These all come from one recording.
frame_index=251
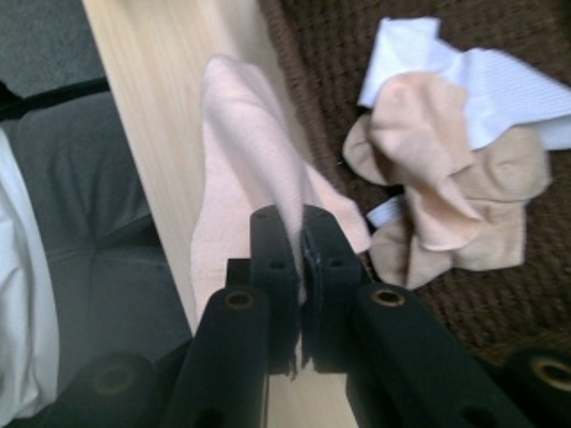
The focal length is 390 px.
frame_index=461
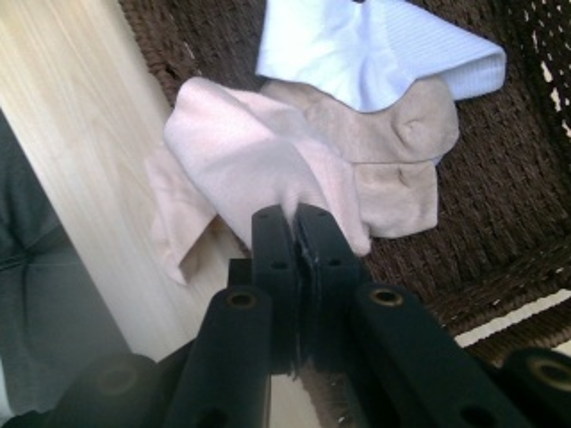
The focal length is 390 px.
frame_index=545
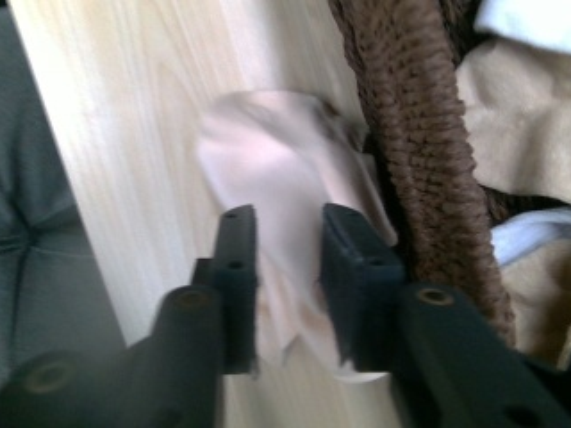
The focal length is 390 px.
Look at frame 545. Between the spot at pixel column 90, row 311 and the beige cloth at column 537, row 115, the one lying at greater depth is the spot at pixel column 90, row 311.
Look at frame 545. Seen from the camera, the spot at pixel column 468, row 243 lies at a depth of 89 mm.
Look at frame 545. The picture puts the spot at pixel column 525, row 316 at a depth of 176 mm.
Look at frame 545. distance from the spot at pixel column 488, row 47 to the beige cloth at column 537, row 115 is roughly 37 mm
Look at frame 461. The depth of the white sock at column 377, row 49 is 299 mm.
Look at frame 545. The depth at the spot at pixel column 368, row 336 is 80 mm.
